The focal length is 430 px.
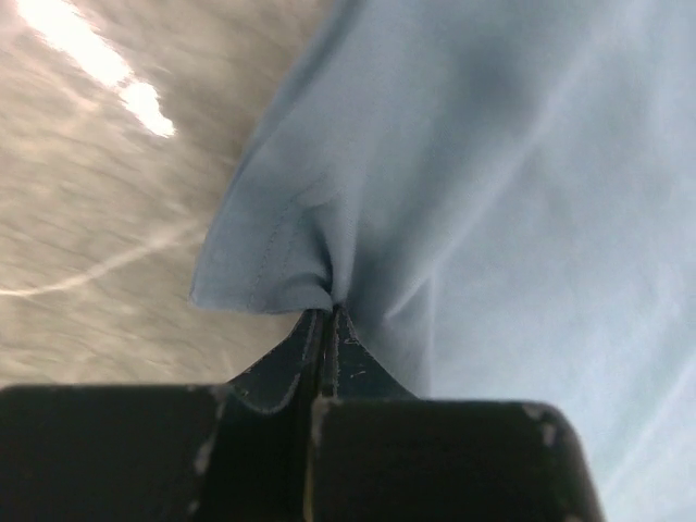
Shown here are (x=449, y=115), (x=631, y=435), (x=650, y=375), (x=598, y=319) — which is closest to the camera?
(x=449, y=115)

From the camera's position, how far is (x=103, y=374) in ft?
0.491

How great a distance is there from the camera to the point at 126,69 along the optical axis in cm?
10.3

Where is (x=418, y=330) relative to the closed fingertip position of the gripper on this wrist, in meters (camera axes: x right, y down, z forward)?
(0.034, 0.008, 0.017)

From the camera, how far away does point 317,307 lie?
142mm

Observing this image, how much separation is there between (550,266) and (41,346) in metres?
0.185

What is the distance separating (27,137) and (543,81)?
0.143m

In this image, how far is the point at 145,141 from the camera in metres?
0.113

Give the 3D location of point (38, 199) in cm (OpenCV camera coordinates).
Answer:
(-8.4, -1.8, 11.5)

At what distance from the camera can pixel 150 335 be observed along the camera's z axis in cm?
14.5

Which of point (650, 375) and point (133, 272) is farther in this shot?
point (650, 375)

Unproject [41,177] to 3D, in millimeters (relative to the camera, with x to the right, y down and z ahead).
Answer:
(-81, -23, 112)

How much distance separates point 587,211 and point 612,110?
1.44 inches

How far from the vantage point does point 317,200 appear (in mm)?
131

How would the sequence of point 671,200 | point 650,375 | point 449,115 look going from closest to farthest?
point 449,115 < point 671,200 < point 650,375

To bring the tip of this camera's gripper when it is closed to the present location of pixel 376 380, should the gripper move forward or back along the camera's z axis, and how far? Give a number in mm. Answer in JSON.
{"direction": "back", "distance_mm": 66}

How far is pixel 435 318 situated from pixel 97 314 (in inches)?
4.69

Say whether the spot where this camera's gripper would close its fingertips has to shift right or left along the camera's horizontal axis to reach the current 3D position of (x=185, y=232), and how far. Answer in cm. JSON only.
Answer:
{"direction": "left", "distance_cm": 4.3}

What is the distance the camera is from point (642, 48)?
129 mm

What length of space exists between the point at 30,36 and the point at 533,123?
0.447ft

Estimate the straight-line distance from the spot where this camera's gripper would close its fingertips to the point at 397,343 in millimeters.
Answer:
33

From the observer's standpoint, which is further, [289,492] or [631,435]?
[631,435]

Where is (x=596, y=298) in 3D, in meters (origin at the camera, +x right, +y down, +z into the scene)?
(0.107, 0.015, 0.180)

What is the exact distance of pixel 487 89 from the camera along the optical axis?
4.95 inches

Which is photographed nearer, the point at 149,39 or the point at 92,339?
the point at 149,39

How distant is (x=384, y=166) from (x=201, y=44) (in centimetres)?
6.0

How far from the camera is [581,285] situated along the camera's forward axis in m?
0.175
